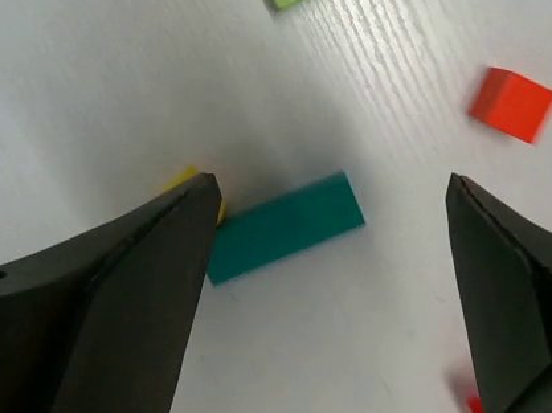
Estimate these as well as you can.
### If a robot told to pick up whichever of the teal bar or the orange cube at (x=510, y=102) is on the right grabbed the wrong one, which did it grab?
the teal bar

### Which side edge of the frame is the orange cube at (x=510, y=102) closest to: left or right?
right

